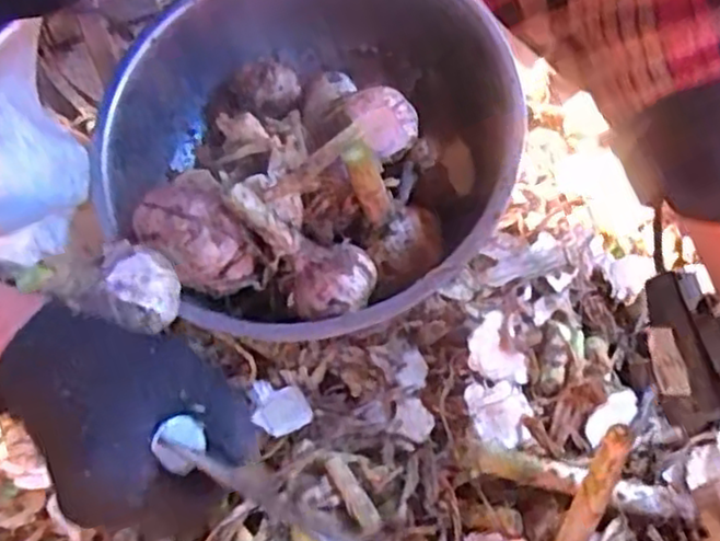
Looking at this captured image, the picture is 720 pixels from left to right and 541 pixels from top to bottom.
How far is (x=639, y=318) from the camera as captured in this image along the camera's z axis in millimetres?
487

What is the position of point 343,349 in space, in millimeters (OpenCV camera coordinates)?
(-10, 49, 472)

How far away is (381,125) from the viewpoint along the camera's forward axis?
1.555 feet

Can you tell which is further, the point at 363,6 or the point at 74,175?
the point at 363,6

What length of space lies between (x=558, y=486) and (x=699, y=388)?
10.6cm

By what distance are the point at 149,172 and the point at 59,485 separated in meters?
0.256

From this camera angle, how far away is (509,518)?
39.8 centimetres

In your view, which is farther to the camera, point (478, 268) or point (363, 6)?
point (363, 6)

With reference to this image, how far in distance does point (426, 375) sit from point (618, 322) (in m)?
0.134

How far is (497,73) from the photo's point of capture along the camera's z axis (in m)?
0.456

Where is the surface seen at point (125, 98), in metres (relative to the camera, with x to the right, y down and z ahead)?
(-0.155, -0.114, 0.501)

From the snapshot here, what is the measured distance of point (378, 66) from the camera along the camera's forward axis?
561mm

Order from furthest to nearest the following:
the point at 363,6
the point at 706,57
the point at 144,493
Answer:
the point at 363,6 > the point at 144,493 > the point at 706,57

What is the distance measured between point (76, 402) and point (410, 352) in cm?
21.9

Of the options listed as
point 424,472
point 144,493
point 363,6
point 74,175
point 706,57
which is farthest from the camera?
point 363,6

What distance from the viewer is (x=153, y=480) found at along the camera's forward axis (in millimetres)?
306

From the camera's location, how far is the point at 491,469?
400 millimetres

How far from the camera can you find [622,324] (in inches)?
19.22

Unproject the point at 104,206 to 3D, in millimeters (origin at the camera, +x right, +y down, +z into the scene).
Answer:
(-157, -40, 467)

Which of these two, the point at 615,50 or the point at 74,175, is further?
the point at 74,175

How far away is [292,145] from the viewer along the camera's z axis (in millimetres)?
456

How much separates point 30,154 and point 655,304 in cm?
32.6

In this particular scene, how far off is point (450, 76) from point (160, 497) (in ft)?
1.095
